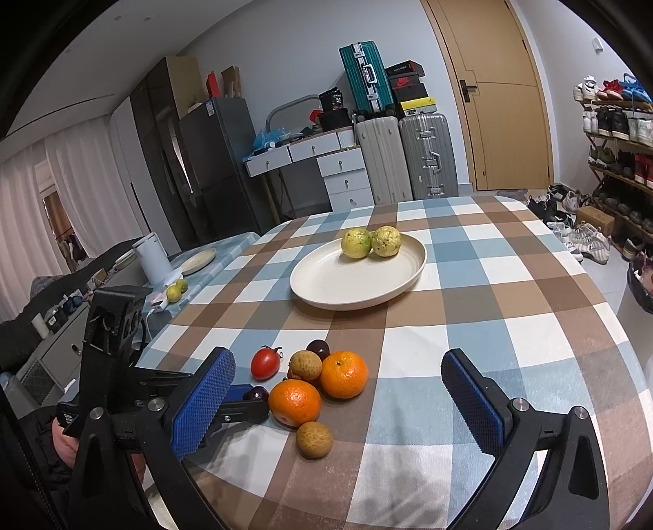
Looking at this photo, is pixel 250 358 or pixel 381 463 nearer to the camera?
pixel 381 463

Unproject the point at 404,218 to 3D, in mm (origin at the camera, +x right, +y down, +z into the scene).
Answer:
(153, -143, 543)

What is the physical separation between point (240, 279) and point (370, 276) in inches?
11.20

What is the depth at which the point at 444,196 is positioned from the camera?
5.616 ft

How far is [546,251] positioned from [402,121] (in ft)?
5.47

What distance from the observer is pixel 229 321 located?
1.217 ft

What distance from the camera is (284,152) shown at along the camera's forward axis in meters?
1.94

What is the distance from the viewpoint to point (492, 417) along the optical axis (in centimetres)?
6.0

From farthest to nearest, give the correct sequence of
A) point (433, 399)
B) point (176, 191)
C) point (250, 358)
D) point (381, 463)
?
point (176, 191) > point (250, 358) > point (433, 399) > point (381, 463)

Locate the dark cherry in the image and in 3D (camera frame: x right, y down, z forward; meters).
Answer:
(256,393), at (-0.074, 0.103, 0.206)

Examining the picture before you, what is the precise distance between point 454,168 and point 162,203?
335.3cm

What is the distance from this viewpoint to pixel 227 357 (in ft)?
0.33

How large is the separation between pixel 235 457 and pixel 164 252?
124.8 centimetres

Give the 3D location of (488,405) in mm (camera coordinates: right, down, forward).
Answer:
(51, 42, 65)

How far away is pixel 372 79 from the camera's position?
1.38 meters

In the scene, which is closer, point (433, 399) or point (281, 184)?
point (433, 399)

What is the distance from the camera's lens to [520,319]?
217mm

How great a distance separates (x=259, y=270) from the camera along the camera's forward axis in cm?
51.0
